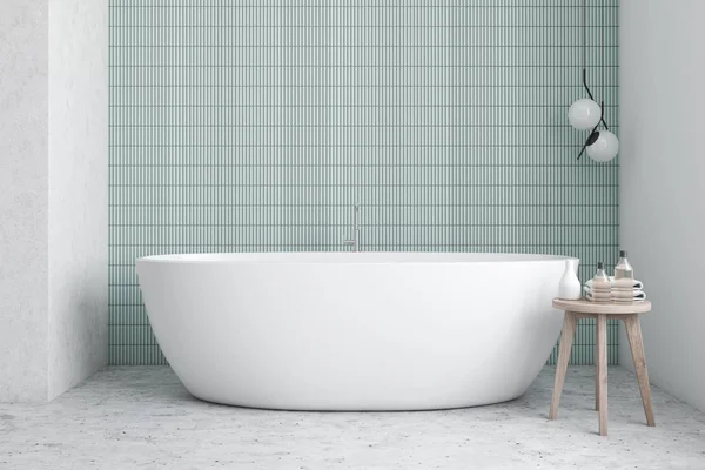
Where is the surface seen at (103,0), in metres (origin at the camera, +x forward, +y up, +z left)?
(4.14, 1.20, 1.27)

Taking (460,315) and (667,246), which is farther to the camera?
(667,246)

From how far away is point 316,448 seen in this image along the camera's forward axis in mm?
2562

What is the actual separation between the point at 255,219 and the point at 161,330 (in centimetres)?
118

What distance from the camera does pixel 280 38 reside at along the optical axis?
4234 millimetres

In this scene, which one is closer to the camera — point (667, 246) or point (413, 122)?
point (667, 246)

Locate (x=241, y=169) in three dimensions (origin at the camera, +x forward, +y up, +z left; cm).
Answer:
(423, 34, 58)

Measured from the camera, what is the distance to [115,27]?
4.23 meters

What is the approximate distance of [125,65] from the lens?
423 cm

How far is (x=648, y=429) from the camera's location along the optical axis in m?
2.82

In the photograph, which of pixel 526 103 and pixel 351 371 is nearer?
pixel 351 371

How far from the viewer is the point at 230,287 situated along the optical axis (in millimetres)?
2957

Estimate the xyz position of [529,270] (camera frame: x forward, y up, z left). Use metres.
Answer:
(3.04, -0.13, -0.66)

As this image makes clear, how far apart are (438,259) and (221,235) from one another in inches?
45.5

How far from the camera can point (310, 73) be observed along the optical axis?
4.23 metres

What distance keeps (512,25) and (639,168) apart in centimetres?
101

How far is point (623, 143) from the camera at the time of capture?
13.6ft

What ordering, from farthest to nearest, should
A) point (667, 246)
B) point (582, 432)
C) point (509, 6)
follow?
1. point (509, 6)
2. point (667, 246)
3. point (582, 432)

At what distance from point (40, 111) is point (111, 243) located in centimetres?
109

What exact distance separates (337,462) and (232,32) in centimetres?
258

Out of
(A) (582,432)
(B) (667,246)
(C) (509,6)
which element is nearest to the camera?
(A) (582,432)

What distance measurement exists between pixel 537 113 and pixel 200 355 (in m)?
2.22

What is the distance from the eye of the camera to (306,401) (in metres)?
3.02
